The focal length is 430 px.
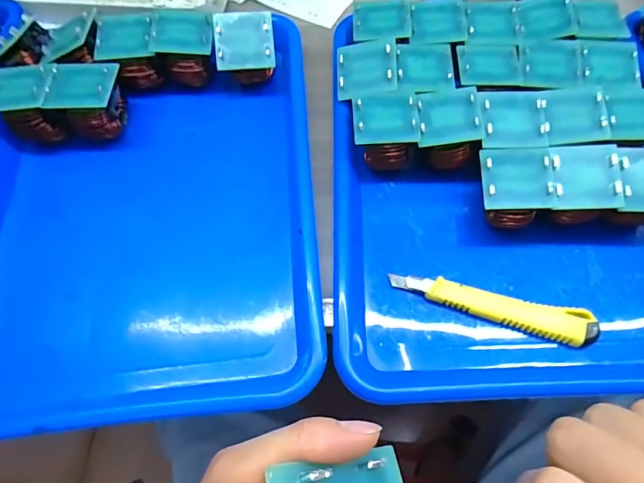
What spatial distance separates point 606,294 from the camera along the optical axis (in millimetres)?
277

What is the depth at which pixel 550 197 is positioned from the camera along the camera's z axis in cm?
26.7

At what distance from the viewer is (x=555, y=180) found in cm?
27.2

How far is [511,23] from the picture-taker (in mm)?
341

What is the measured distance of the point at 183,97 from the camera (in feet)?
1.285

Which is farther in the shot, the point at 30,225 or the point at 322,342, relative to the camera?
the point at 30,225

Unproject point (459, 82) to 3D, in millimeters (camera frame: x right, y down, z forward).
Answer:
(106, -122, 318)

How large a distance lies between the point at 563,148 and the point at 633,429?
8.15 inches

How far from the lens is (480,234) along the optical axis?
30.4 centimetres

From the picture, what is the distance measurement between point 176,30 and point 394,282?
26.7cm

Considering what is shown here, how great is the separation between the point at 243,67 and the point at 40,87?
148 millimetres

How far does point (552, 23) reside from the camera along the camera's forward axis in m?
0.332

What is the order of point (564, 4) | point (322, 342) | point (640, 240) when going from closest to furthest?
point (322, 342) < point (640, 240) < point (564, 4)

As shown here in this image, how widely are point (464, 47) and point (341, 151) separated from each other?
0.135 metres

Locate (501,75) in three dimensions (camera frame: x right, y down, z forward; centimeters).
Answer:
(13.9, -12.7, 31.5)

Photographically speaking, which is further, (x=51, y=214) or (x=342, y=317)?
(x=51, y=214)

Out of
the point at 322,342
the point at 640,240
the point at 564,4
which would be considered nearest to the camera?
the point at 322,342

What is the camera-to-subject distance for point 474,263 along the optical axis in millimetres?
296

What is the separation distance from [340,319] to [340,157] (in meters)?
0.121

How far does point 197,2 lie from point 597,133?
1.193 feet

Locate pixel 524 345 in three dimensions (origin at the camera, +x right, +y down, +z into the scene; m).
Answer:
(0.133, 0.068, 0.267)

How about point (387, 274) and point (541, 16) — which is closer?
point (387, 274)

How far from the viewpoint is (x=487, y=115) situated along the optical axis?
0.296 m
